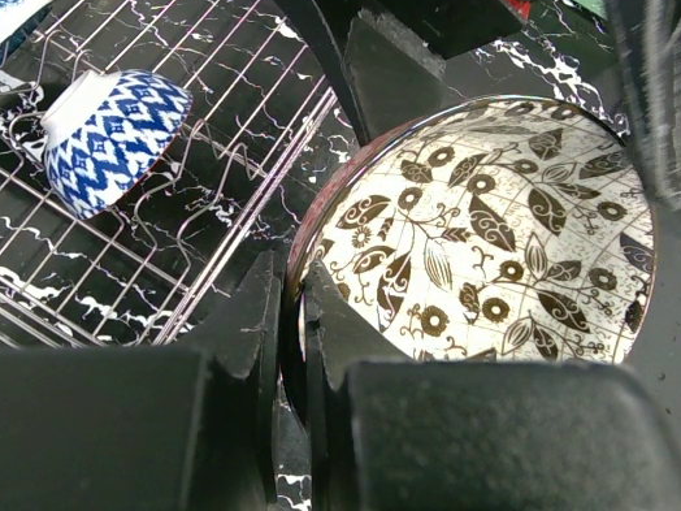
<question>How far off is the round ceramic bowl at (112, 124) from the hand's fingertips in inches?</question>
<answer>~7.8 inches</answer>
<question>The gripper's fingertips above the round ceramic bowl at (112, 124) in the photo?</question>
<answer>no</answer>
